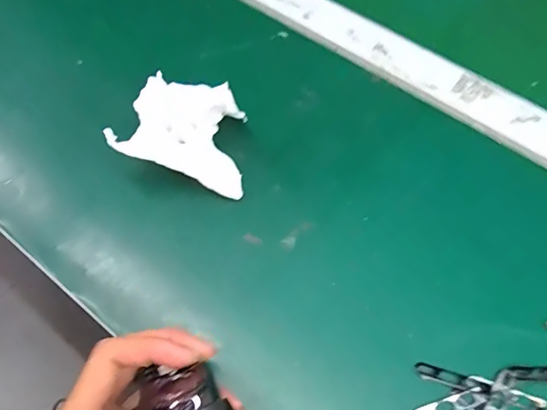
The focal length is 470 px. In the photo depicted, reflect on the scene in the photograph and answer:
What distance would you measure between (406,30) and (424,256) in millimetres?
707

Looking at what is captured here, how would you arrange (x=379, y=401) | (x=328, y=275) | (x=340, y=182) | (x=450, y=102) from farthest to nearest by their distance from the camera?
1. (x=450, y=102)
2. (x=340, y=182)
3. (x=328, y=275)
4. (x=379, y=401)

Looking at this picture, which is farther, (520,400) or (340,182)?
(340,182)

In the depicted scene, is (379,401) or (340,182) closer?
(379,401)

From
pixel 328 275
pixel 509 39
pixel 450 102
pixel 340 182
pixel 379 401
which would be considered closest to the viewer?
pixel 379 401

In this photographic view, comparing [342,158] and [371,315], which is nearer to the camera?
[371,315]

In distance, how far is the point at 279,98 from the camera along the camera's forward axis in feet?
1.292

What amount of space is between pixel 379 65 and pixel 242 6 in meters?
0.137

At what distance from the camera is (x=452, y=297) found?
328mm

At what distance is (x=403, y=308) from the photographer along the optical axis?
31.9 cm

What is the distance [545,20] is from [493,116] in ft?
1.919

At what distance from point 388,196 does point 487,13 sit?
2.235 feet

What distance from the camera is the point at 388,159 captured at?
0.378 meters

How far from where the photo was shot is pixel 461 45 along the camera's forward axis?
926mm

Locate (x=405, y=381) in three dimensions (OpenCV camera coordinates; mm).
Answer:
(81, 110, 296)

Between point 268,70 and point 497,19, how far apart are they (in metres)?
0.647

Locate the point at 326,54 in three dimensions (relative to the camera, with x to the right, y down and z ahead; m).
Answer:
(0.045, -0.132, 0.424)

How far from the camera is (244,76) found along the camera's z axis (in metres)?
0.411

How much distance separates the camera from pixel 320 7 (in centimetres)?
44.2

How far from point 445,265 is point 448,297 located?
23mm

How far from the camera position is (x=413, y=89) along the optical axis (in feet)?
1.338

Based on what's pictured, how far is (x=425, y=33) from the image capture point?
3.047 ft

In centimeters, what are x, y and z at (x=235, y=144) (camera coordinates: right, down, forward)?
(-3.0, -4.6, 35.8)
